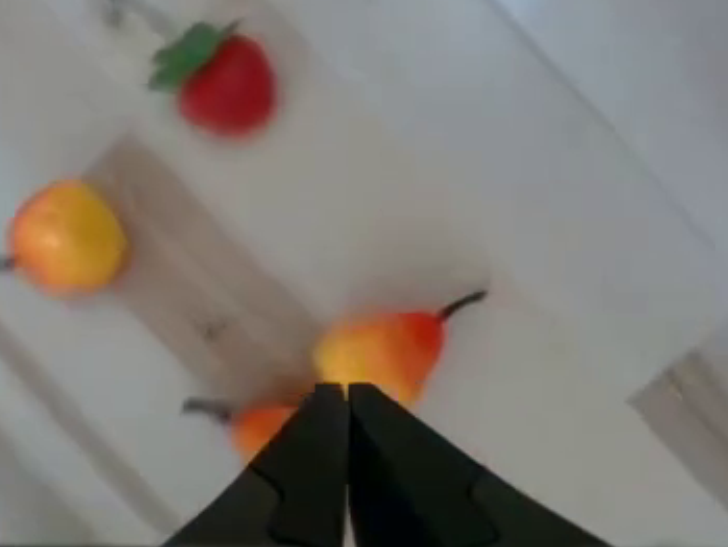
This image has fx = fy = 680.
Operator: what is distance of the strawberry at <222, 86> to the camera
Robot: 6.8 inches.
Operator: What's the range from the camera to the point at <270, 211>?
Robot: 7.6 inches.
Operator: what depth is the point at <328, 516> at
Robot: 2.5 inches.
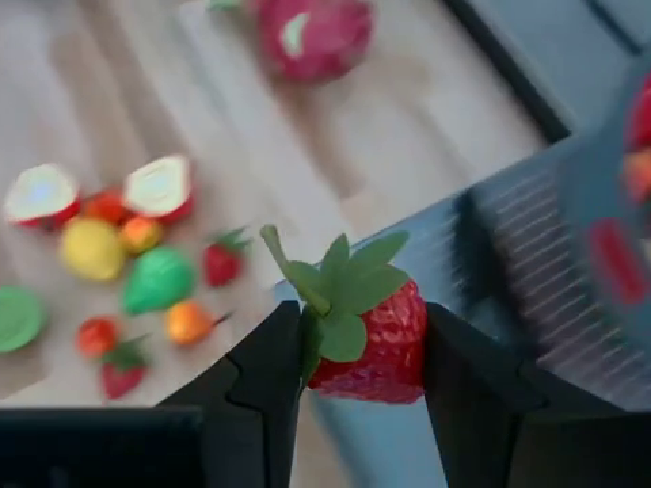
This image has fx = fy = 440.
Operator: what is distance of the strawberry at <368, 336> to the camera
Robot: 3.6 inches.
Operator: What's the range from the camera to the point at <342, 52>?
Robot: 14.4 inches.
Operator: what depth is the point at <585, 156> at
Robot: 7.0 inches.
